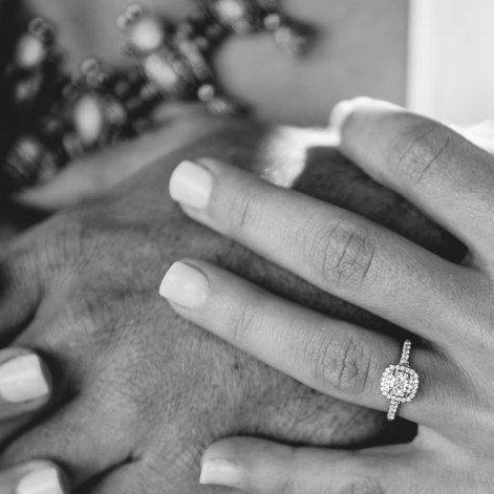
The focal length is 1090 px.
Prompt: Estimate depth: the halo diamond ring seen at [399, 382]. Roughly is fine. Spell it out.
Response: twenty-three centimetres

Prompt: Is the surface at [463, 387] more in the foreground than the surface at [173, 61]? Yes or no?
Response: yes

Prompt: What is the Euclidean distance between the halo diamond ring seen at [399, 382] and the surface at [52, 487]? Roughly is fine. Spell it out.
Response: eight centimetres

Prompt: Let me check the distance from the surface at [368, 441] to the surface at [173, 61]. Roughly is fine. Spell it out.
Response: twelve centimetres

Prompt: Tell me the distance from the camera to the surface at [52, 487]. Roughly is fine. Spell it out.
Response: twenty-four centimetres

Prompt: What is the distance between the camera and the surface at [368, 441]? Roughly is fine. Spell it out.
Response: twenty-five centimetres

